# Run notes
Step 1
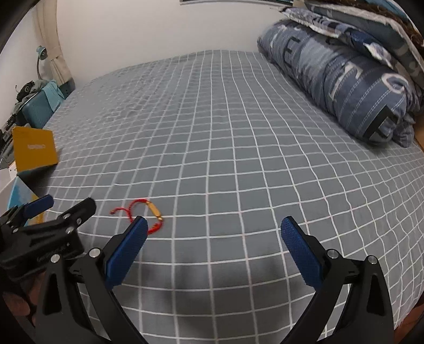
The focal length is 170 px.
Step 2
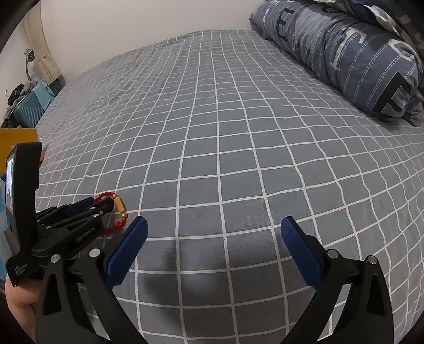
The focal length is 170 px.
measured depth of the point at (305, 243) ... 7.6 cm
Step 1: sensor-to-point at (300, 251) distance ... 7.9 cm
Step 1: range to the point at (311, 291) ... 14.7 cm
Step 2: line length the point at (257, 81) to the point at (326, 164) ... 29.6 cm
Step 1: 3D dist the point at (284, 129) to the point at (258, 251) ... 30.2 cm
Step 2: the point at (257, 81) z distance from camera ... 37.2 cm
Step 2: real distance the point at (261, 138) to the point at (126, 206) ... 21.0 cm
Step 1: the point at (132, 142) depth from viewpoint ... 39.0 cm
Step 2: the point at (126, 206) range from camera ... 19.0 cm
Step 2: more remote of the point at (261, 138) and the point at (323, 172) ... the point at (261, 138)
